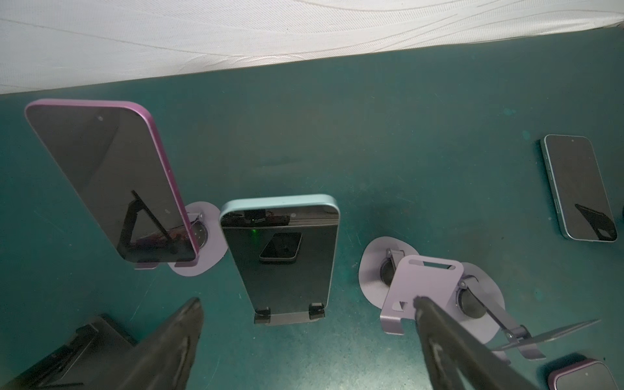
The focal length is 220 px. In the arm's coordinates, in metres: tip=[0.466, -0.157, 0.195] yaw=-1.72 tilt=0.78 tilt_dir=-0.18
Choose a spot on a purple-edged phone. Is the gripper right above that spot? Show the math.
Purple-edged phone: pixel (100, 138)
Spot straight below the gripper: (302, 290)
Error right in the image ≈ -0.133 m
Error up in the image ≈ 0.093 m
Image right, in the arm's axes = (cos(yaw), sin(yaw)) = (cos(-1.72), sin(-1.72)) = (-0.149, -0.989)
Image up, in the arm's axes = (-sin(yaw), cos(yaw)) = (0.989, -0.149)
Move = error right × image right + error up × image up = -0.133 × (-0.149, -0.989) + 0.093 × (0.989, -0.149) = (0.112, 0.118) m
New position = tip + move = (0.466, -0.157) + (0.112, 0.118) = (0.578, -0.039) m
Length of the move = √(0.112² + 0.118²) = 0.163 m
Lined up (within 0.02 m)? 0.163 ≥ 0.02, so no
